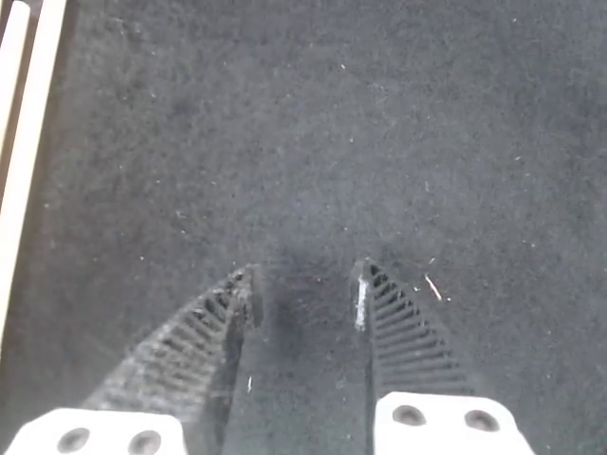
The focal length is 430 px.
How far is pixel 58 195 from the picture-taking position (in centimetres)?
13.2

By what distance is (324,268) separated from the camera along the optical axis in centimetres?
13.5

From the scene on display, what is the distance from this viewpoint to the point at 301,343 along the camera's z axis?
13.4 cm

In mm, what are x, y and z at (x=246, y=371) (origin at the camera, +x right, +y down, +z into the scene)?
(-21, 44, 133)

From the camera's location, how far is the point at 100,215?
0.13 meters

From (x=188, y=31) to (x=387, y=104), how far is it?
0.221 ft

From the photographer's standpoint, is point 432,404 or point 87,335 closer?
point 432,404

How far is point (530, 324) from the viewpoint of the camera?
138 mm

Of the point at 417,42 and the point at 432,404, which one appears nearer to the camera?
the point at 432,404

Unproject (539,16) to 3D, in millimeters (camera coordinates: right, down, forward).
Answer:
(75, -70, 142)

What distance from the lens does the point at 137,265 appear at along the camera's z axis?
0.436 ft

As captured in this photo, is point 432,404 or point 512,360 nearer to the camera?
point 432,404

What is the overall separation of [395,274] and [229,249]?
0.175ft

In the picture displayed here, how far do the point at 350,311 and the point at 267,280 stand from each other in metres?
0.03

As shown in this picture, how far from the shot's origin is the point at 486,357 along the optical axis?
13.7 cm

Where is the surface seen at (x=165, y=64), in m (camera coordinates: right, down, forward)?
(-0.047, -0.051, 0.135)

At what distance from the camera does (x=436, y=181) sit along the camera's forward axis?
0.453ft

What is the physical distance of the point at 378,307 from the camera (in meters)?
0.10

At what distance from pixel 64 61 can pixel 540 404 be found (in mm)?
186

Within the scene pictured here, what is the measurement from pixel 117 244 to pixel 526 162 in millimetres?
133

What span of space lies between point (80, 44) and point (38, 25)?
0.01 m
